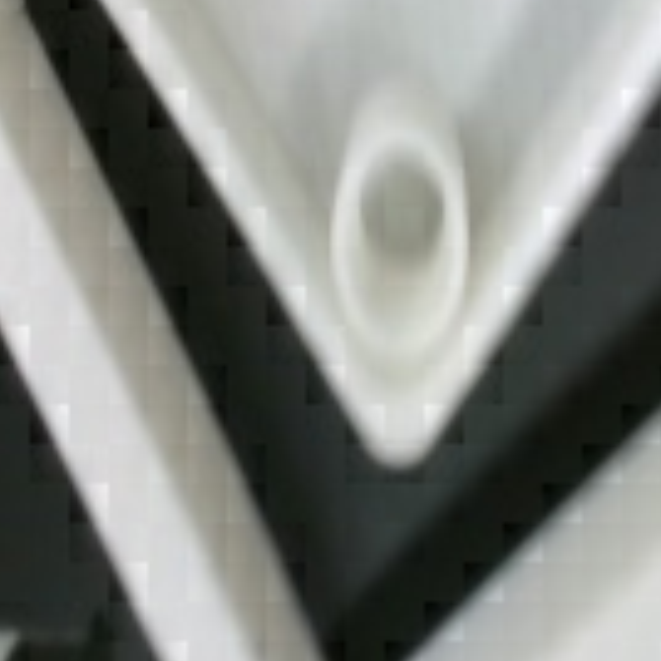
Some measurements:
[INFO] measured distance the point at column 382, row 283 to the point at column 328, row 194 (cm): 2
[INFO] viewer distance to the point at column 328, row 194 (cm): 21
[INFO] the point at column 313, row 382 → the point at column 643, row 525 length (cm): 9
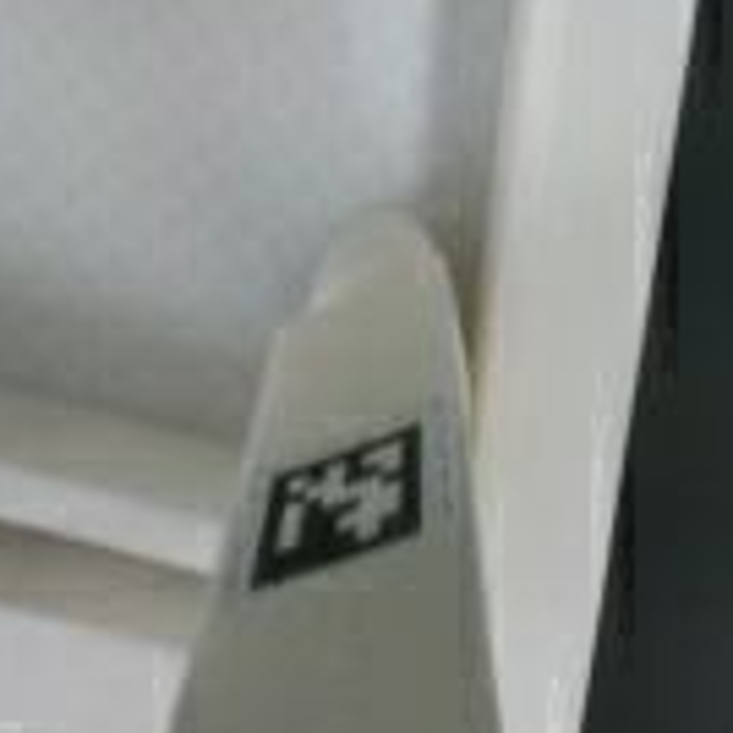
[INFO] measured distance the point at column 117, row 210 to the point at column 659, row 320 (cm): 12
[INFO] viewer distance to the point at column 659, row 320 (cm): 19
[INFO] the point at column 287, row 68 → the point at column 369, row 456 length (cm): 8
